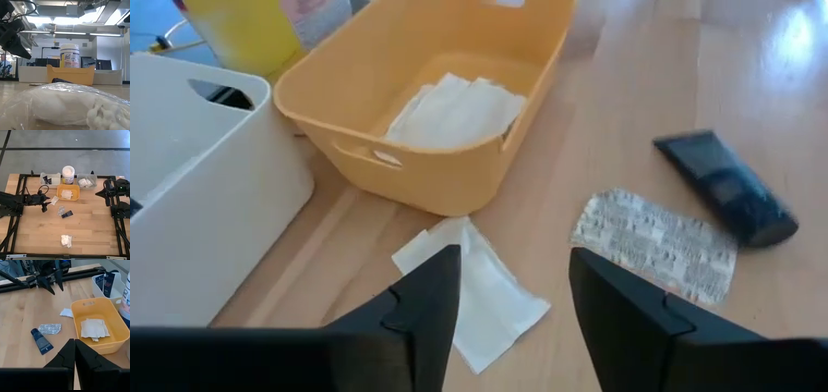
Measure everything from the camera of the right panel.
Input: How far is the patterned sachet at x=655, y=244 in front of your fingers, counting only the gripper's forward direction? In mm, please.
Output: 99 millimeters
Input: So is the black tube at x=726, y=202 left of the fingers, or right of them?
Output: right
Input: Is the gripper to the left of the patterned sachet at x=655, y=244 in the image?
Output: yes
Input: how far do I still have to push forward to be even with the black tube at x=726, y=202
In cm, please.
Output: 10.8 centimeters
